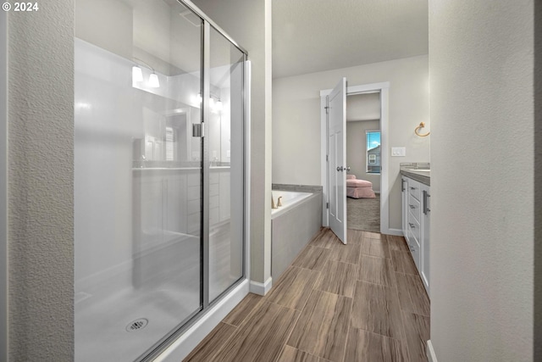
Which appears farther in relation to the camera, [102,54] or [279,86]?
[279,86]

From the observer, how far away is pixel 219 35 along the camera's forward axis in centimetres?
153

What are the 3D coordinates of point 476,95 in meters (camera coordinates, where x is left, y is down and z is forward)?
(-0.54, -0.22, 0.65)

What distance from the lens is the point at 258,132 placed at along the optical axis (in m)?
1.77

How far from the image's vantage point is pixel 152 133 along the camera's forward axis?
1.29 meters

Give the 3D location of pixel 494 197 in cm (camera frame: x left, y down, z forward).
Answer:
(-51, 4, 56)

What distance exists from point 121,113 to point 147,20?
1.62 feet

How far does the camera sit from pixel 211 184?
1517 mm

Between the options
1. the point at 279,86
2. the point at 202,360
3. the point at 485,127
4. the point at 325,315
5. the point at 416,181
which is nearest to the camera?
the point at 485,127

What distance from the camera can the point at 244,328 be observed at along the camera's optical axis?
1429 mm

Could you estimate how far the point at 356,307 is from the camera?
1.65m

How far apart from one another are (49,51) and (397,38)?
3197mm

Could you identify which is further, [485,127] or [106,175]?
[106,175]

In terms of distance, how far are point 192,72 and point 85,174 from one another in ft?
2.54

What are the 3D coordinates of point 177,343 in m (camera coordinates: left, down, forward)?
(0.45, 0.77, 1.17)

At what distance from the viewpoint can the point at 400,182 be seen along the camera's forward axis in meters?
3.28

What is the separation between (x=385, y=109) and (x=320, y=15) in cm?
154

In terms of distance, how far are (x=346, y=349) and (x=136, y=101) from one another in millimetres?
1681

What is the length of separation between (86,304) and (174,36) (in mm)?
1428

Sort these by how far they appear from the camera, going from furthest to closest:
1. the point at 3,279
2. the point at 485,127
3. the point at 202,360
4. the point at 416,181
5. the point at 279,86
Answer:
the point at 279,86, the point at 416,181, the point at 202,360, the point at 485,127, the point at 3,279

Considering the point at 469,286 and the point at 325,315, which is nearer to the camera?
the point at 469,286

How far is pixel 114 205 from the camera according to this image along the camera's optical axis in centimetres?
137

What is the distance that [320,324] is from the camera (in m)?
1.47
